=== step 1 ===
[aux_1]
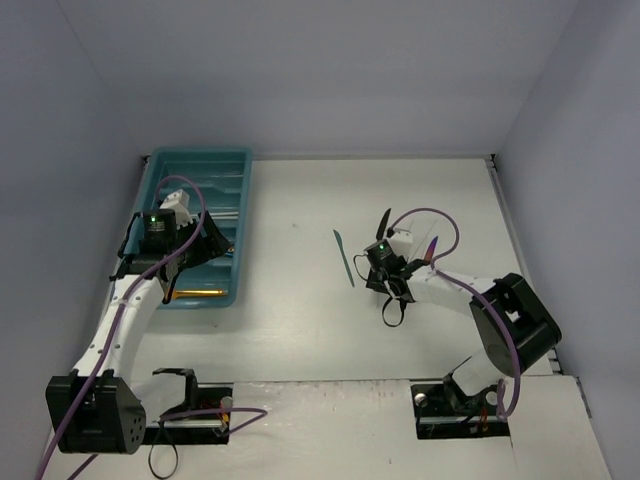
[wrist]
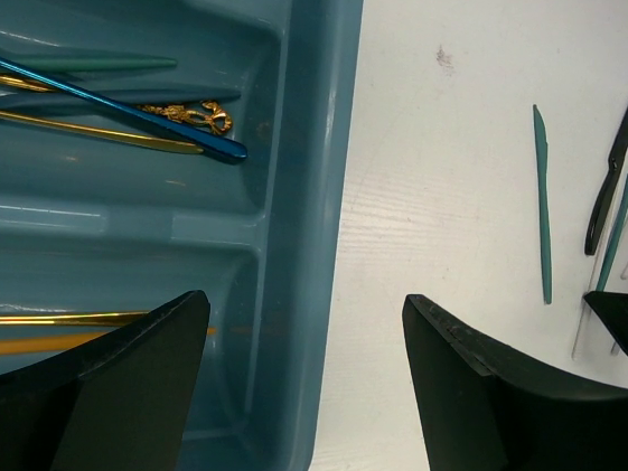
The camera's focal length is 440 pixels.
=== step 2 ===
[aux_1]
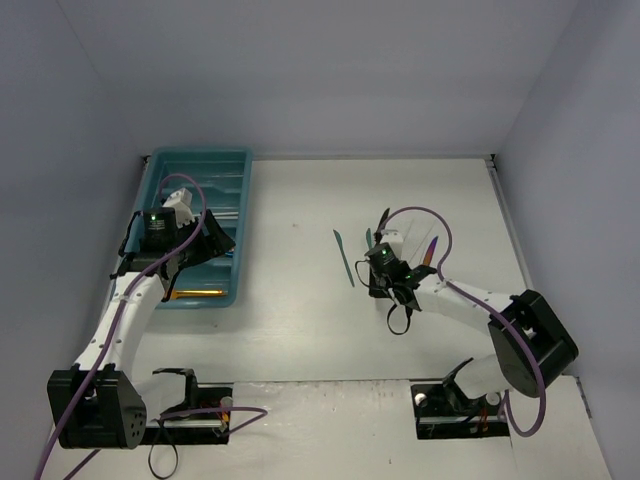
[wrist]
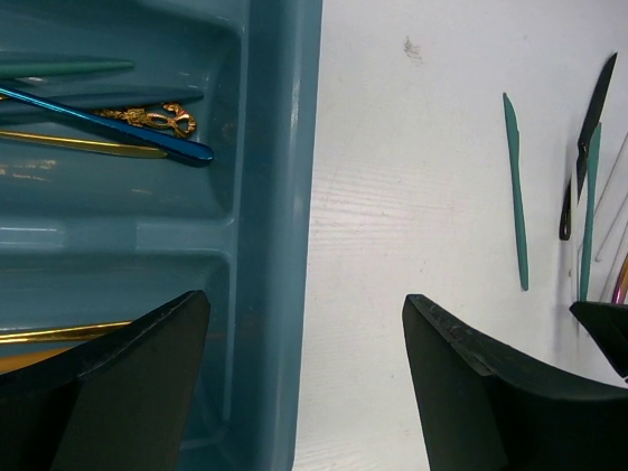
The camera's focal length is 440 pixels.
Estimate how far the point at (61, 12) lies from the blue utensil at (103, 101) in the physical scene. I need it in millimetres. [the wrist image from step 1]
Straight line: 46 mm.
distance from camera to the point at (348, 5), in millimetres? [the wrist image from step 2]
320 mm or so.
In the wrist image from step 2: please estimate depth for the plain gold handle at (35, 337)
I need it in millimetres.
Its depth is about 232 mm.
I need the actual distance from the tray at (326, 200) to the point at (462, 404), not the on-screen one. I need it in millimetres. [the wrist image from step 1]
Roughly 138 mm.
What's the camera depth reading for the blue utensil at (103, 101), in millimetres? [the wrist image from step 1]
Depth: 234 mm.
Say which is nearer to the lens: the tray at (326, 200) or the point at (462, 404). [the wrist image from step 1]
Closer: the point at (462, 404)
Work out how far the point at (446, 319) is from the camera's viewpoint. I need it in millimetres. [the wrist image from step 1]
The point at (446, 319) sits about 113 mm away.
